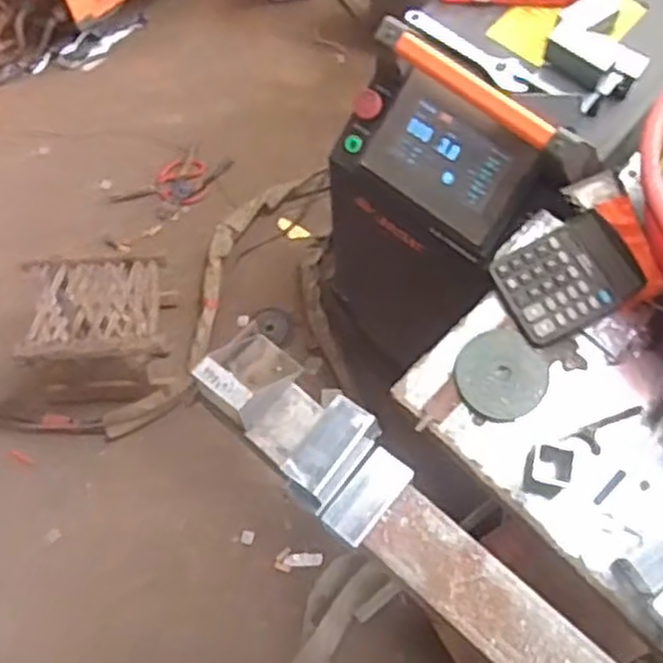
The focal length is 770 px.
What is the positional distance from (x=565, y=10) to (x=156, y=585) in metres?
1.192

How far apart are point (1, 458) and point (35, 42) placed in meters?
1.038

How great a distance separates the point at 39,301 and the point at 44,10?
85.7 cm

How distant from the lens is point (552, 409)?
0.833 m

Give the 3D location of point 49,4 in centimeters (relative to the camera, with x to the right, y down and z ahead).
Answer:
(-66.4, -77.7, 186.6)

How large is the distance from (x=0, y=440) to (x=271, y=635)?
64.2 cm

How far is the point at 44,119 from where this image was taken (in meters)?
1.938

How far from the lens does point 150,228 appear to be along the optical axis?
68.58 inches

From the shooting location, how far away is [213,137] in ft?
6.165

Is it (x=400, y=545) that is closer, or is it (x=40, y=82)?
(x=400, y=545)

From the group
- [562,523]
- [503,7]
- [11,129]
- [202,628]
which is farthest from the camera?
[11,129]

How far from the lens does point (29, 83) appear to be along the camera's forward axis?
1984 mm

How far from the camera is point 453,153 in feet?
3.273

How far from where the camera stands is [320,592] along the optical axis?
4.648ft

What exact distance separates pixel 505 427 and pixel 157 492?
0.867 meters

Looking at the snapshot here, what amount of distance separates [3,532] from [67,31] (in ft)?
3.882

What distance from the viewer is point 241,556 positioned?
4.779 ft

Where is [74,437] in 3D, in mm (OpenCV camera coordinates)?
(-485, 200, 1529)

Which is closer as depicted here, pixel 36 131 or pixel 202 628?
pixel 202 628

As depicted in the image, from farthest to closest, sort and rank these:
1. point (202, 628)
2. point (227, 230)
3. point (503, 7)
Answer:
point (227, 230) > point (202, 628) > point (503, 7)

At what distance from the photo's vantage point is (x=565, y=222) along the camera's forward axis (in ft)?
2.943

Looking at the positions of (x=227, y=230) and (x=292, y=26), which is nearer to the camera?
(x=227, y=230)

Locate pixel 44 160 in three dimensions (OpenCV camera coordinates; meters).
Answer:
(-0.679, -0.410, 1.894)
